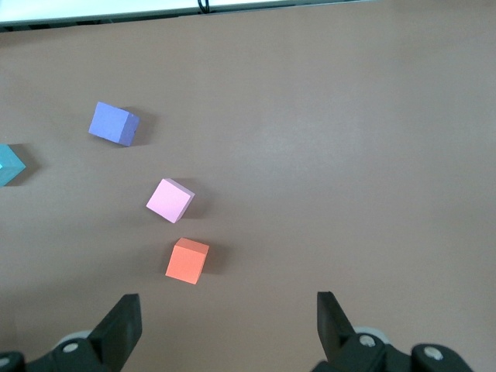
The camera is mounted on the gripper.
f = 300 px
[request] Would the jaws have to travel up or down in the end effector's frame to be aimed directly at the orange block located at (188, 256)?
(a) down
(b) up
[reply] (a) down
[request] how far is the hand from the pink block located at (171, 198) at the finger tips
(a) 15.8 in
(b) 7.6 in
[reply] (a) 15.8 in
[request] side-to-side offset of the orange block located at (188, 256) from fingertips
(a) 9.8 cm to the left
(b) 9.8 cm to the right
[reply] (a) 9.8 cm to the left
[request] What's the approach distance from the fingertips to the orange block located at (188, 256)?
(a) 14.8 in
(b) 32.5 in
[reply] (a) 14.8 in
